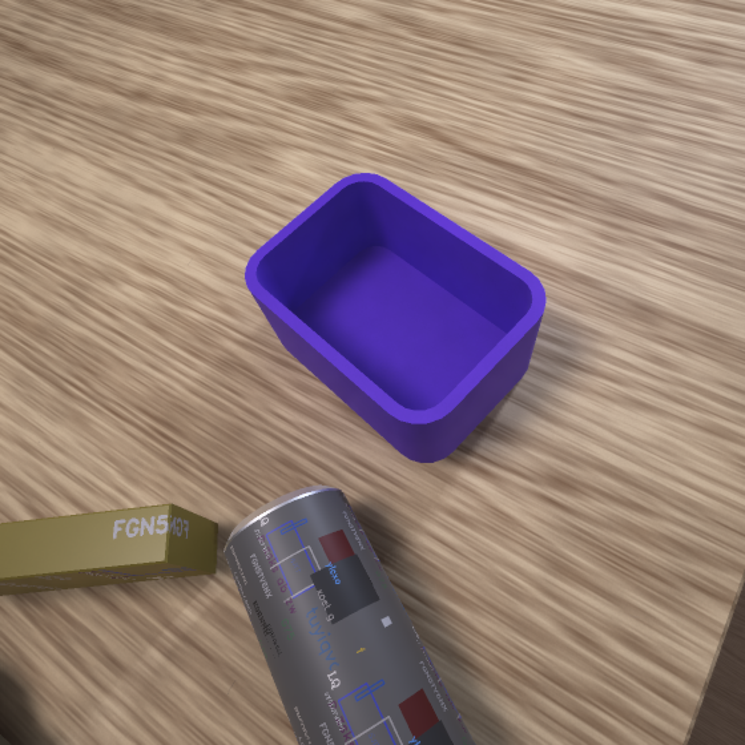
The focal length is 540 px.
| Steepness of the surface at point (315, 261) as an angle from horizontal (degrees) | 90 |
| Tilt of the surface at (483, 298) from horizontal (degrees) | 90 |
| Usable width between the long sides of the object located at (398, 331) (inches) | 3 |
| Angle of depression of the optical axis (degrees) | 64 |
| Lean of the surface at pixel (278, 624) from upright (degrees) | 62 |
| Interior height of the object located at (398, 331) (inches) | 2 |
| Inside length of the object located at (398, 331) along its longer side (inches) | 4 |
